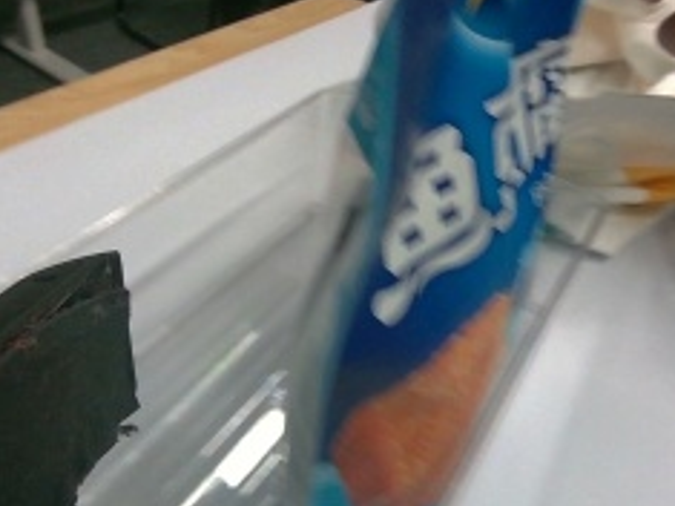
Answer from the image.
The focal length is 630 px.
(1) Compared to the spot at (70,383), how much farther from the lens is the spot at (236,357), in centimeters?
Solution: 21.2
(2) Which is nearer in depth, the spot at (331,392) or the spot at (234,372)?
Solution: spot at (331,392)
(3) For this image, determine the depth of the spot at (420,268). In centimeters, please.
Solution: 14.6
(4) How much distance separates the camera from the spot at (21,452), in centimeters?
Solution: 7.1
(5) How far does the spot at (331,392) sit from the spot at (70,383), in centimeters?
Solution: 8.1
